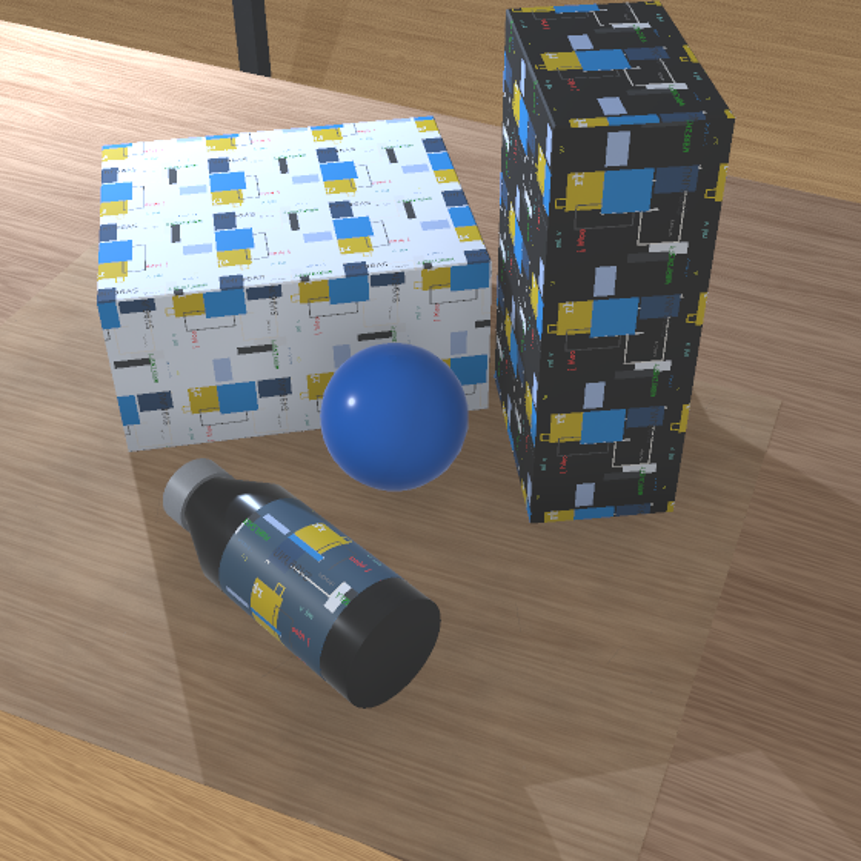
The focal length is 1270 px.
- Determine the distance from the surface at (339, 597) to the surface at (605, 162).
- 18.5 cm.
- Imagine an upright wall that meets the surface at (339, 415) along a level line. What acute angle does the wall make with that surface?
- 27°.
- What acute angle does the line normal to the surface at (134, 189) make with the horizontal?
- 90°.
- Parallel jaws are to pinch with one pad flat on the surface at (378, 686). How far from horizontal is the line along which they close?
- 0°.
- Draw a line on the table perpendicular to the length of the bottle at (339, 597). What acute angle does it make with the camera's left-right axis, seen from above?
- 44°.
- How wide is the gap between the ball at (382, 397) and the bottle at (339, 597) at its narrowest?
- 3.1 cm.
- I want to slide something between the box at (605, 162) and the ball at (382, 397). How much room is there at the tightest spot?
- 2.3 cm.
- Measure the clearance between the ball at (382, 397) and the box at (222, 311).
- 0.4 cm.
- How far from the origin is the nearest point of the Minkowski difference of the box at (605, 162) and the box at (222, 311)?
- 0.7 cm.
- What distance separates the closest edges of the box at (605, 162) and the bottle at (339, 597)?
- 8.2 cm.
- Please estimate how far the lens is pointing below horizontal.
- 40°.
